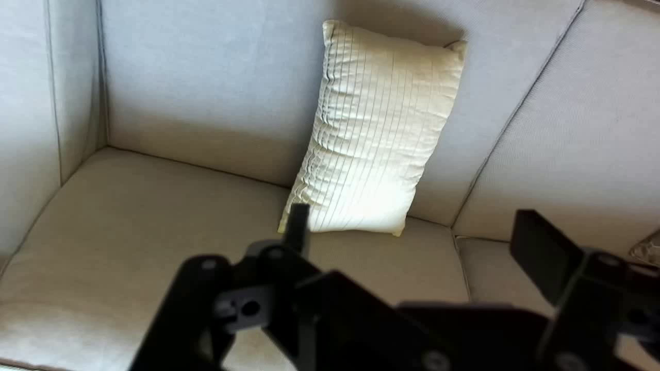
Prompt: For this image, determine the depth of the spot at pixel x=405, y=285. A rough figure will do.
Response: ~751 millimeters

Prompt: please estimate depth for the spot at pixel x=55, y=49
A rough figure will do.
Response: ~615 millimeters

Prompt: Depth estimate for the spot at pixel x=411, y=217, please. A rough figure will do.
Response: ~935 millimeters

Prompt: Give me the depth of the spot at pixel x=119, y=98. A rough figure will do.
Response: ~768 millimeters

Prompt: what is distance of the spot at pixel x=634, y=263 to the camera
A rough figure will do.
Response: ~1018 millimeters

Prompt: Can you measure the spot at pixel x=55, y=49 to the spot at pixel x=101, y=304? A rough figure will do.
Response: ~416 millimeters

